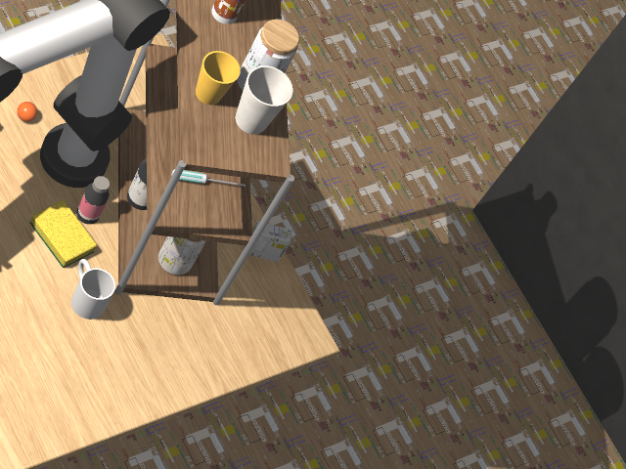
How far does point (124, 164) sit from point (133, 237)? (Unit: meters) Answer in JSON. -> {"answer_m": 0.17}
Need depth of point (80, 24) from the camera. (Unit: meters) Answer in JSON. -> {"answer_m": 3.03}
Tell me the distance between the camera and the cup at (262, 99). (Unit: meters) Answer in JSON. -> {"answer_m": 3.10}
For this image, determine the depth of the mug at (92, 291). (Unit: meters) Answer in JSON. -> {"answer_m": 3.37}
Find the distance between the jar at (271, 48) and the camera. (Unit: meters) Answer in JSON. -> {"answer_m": 3.02}
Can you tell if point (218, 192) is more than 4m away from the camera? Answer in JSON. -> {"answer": false}
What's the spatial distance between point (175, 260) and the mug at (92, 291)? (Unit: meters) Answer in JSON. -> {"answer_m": 0.17}
